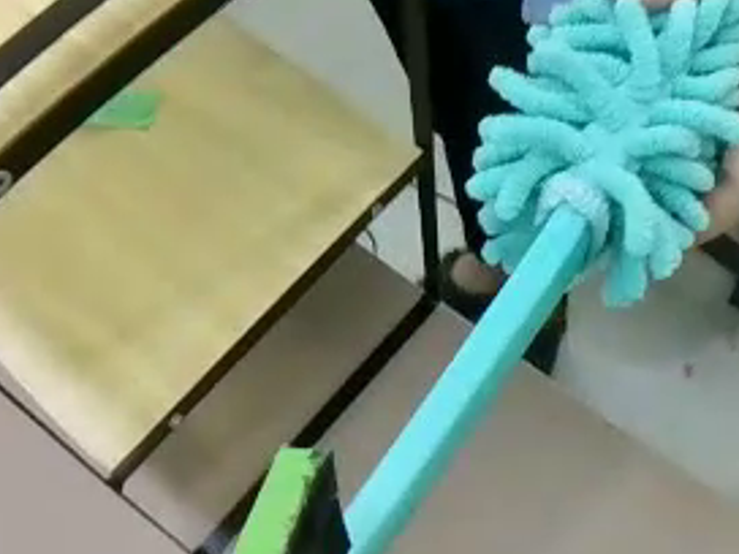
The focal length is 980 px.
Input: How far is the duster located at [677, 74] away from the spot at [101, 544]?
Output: Roughly 43.1 centimeters in a straight line.
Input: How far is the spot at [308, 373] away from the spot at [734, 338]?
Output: Roughly 109.2 centimeters in a straight line.
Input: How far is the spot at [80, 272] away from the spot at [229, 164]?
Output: Roughly 8.4 centimeters in a straight line.
